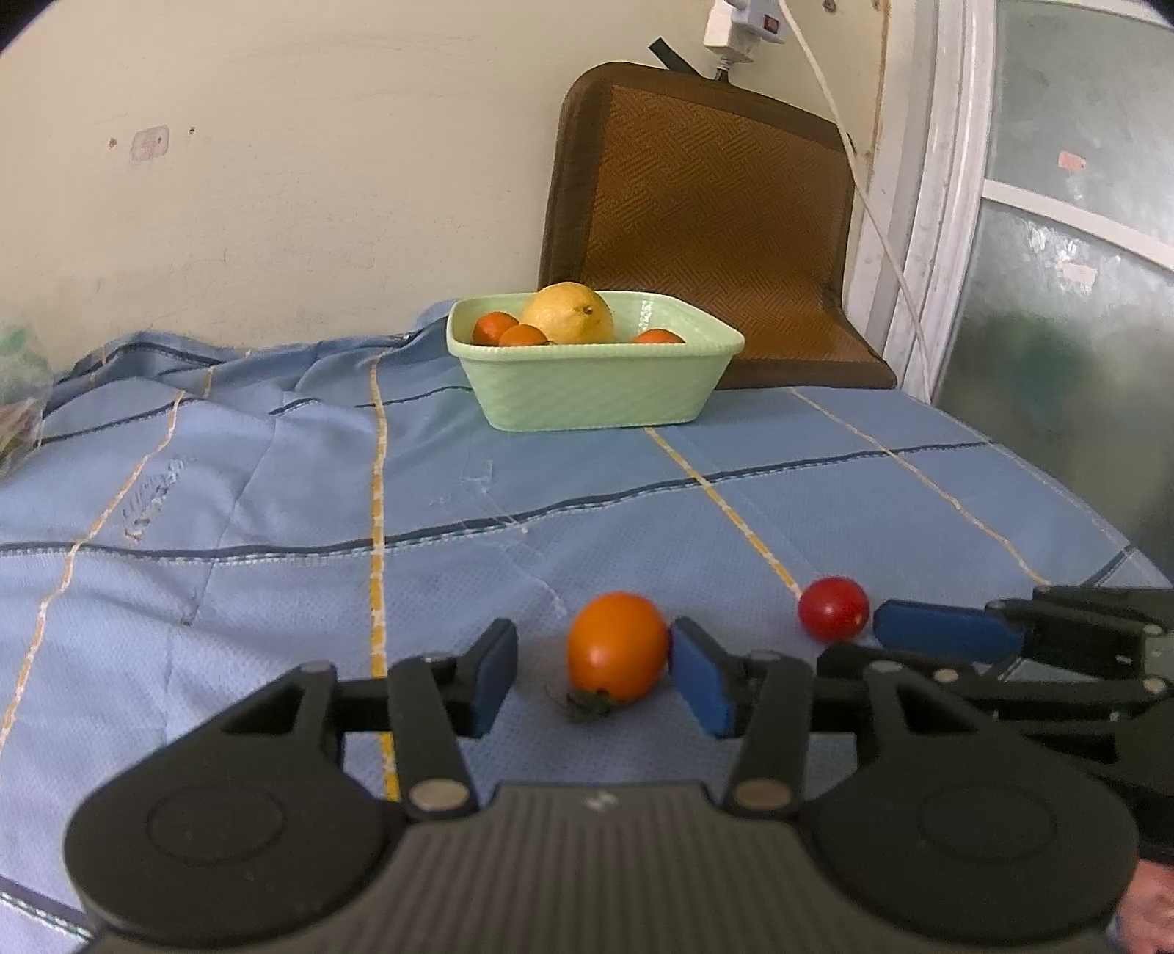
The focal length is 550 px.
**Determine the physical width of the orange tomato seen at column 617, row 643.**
1.1in

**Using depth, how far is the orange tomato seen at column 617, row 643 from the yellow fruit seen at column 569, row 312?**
9.9in

